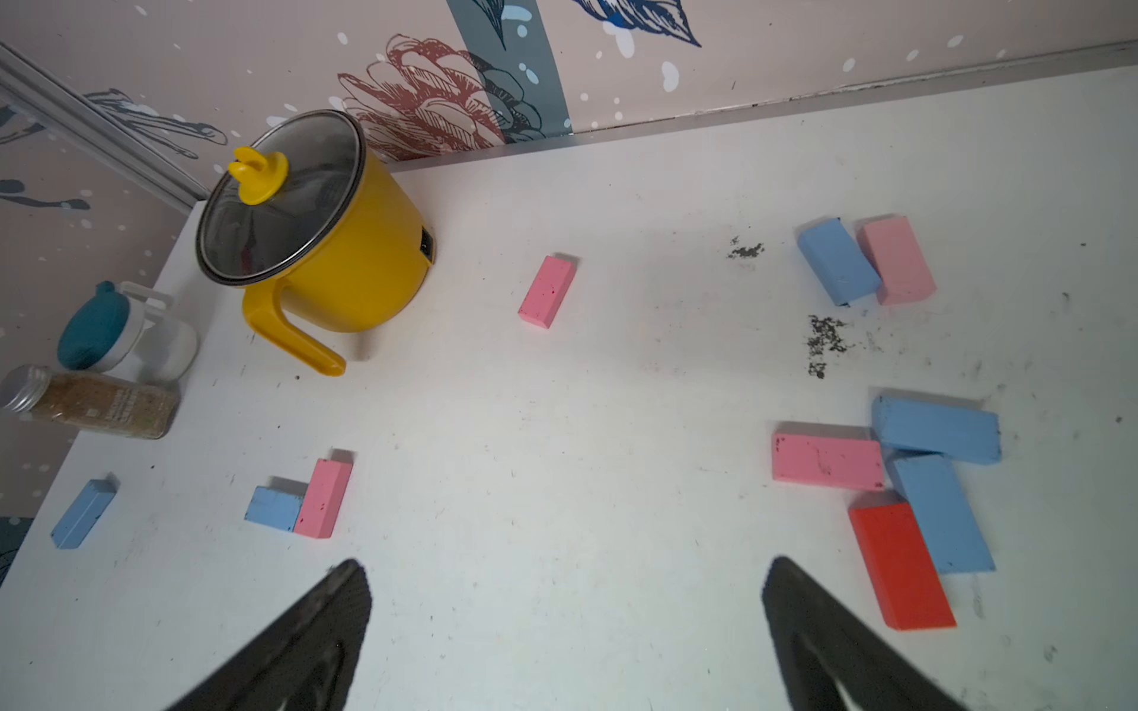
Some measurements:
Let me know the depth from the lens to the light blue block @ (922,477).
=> 24.1 cm
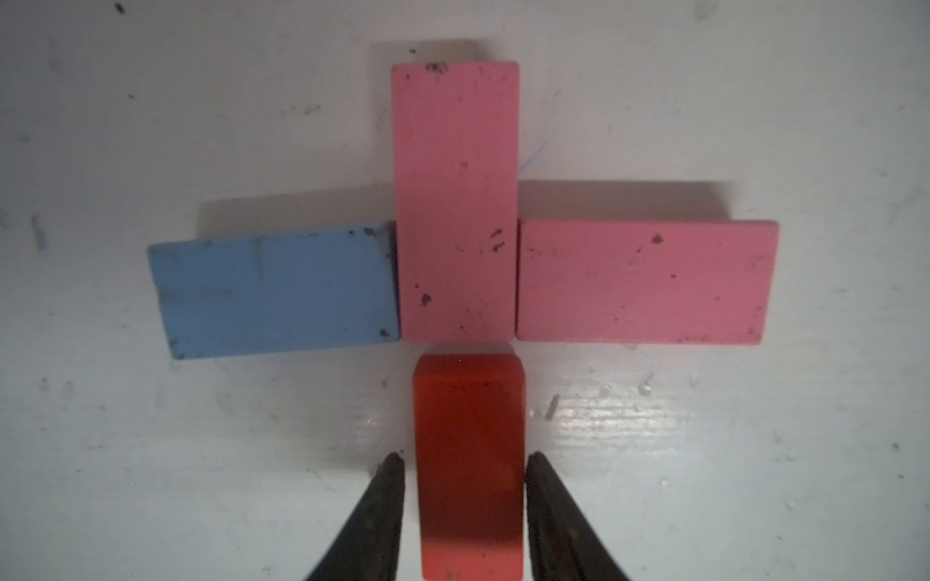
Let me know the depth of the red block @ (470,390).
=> 8.4 cm
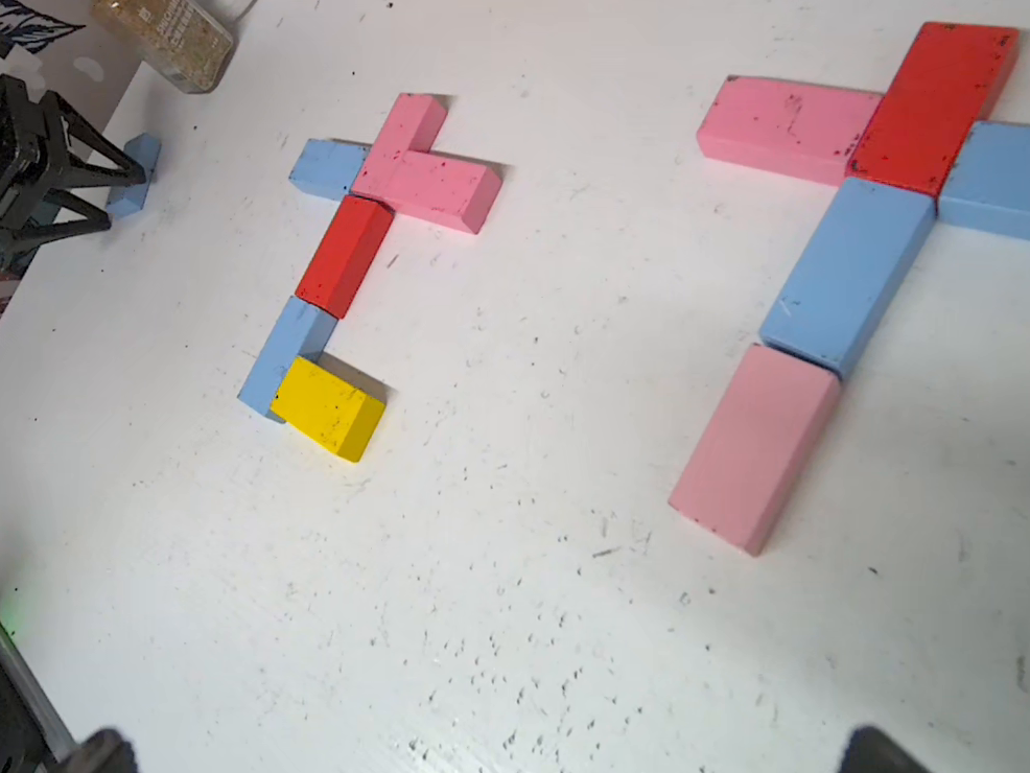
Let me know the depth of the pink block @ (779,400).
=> 22.8 cm
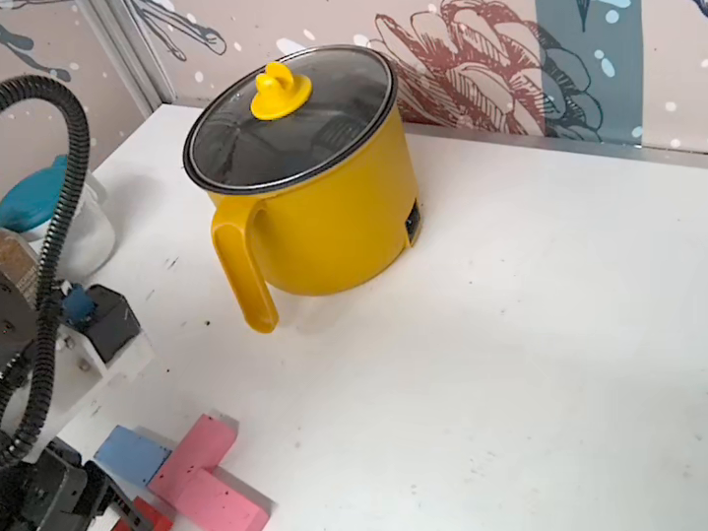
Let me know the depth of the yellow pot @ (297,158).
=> 45.9 cm
